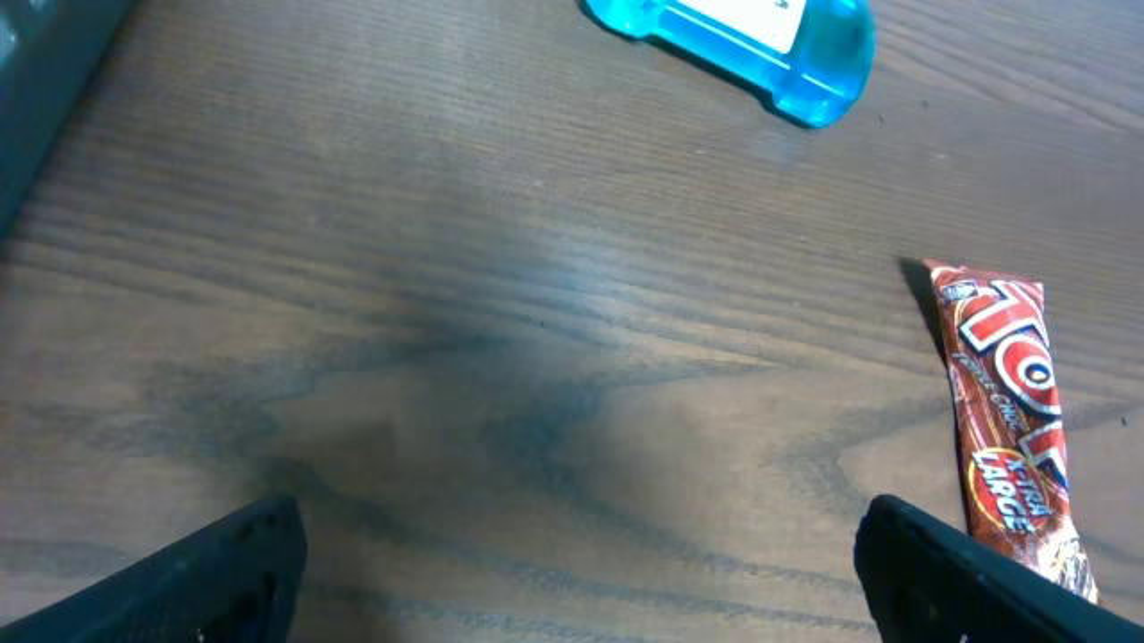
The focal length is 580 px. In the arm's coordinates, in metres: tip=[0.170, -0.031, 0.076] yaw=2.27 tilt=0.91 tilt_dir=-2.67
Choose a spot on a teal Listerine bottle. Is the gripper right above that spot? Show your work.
Teal Listerine bottle: at (792, 45)
Going straight down, the gripper lands at: (492, 550)
Gap right in the image ≈ 0.112 m
Gap up in the image ≈ 0.203 m
Image right, in the arm's axes = (cos(yaw), sin(yaw)) = (cos(2.27), sin(2.27)) = (-0.644, 0.765)
Image up, in the arm's axes = (-sin(yaw), cos(yaw)) = (-0.765, -0.644)
Move = gap right × image right + gap up × image up = 0.112 × (-0.644, 0.765) + 0.203 × (-0.765, -0.644) = (-0.227, -0.045) m
Goal = tip + move = (0.170, -0.031) + (-0.227, -0.045) = (-0.057, -0.076) m
Distance to move = √((-0.227)² + (-0.045)²) = 0.231 m
Lined up (within 0.02 m)? 0.231 ≥ 0.02, so no
